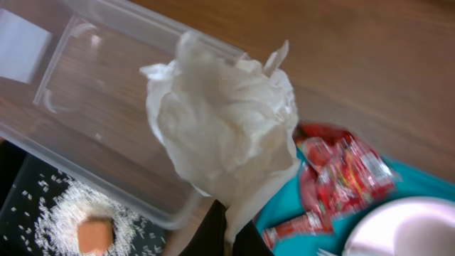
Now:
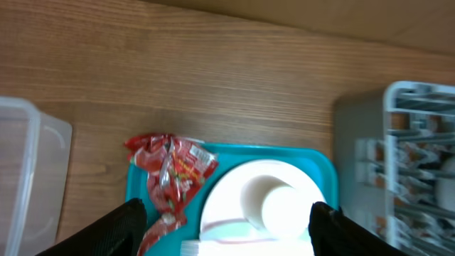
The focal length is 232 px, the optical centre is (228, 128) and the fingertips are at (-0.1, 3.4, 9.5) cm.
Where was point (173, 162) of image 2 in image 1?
[341, 163]
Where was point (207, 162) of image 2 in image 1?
[379, 177]
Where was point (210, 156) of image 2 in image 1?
[385, 173]
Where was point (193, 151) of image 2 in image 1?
[364, 160]
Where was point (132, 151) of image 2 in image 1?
[303, 135]
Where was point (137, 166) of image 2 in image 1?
[303, 153]
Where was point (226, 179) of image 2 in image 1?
[386, 210]
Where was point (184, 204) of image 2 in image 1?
[335, 212]
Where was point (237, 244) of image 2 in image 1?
out of view
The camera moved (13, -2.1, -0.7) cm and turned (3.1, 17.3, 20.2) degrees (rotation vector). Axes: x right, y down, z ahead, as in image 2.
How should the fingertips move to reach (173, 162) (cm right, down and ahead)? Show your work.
Same point in image 1: (341, 163)
Lens distortion: small
Without the rotation = (341, 163) rotated by (-3.1, -17.3, -20.2) degrees = (272, 146)
Shift in x = 272 − 173 = 99 px
Pixels from centre = 272 − 228 = 44 px
Depth = (focal length × move right − pixels from centre × move ahead) ÷ shift = (232 × 13 − 44 × (-0.7)) ÷ 99 = (3016 − (-30.8)) ÷ 99 = 3046.8 ÷ 99 = 30.8 cm
Right of the camera = (x − centre x) × depth ÷ focal length = (173 − 228) × 30.8 ÷ 232 = -7.3 cm
Down from the camera = (y − centre y) × depth ÷ focal length = (162 − 128) × 30.8 ÷ 232 = 4.5 cm
Offset = (right, down, depth) − fingertips = (-7.3, 4.5, 30.8) − (-0.1, 3.4, 9.5) = (-7.2, 1.1, 21.3) cm
Between the fingers? no
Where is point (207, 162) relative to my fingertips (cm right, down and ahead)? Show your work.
Same point in image 1: (379, 177)
Lens distortion: small
Without the rotation = (379, 177) rotated by (-3.1, -17.3, -20.2) degrees = (303, 145)
Shift in x = 303 − 207 = 96 px
Pixels from centre = 303 − 228 = 75 px
Depth = (focal length × move right − pixels from centre × move ahead) ÷ shift = (232 × 13 − 75 × (-0.7)) ÷ 96 = (3016 − (-52.5)) ÷ 96 = 3068.5 ÷ 96 = 32.0 cm
Right of the camera = (x − centre x) × depth ÷ focal length = (207 − 228) × 32.0 ÷ 232 = -2.9 cm
Down from the camera = (y − centre y) × depth ÷ focal length = (162 − 128) × 32.0 ÷ 232 = 4.7 cm
Offset = (right, down, depth) − fingertips = (-2.9, 4.7, 32.0) − (-0.1, 3.4, 9.5) = (-2.8, 1.3, 22.5) cm
Between the fingers? no
